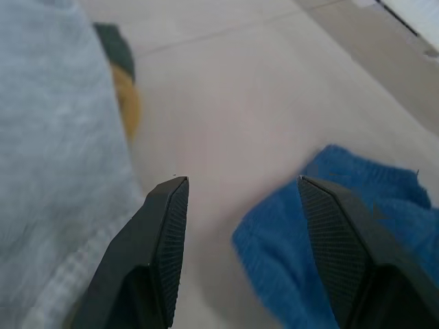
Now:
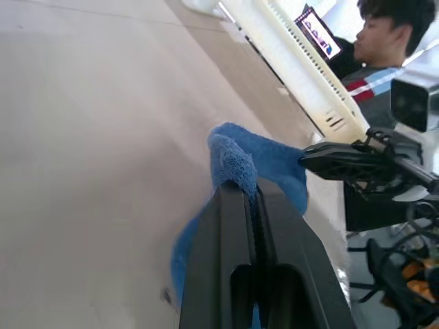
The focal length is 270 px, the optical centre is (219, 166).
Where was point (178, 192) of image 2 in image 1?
hidden
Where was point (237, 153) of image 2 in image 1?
moved
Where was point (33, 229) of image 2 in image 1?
[206, 296]
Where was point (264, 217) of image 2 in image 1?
on the gripper
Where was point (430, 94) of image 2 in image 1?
out of view
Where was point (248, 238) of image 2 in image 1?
on the gripper
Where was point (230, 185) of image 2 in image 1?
on the gripper
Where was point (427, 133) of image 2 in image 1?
out of view
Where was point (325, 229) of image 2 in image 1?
out of view
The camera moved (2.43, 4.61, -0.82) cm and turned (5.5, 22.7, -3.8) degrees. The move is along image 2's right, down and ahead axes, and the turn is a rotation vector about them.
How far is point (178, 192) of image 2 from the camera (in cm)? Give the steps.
Match in image 1: hidden, so can't triangulate
Depth by eye ≈ 19.8 cm
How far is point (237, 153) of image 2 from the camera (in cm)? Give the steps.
Match in image 1: it moved, so can't triangulate
Depth by eye ≈ 9.3 cm
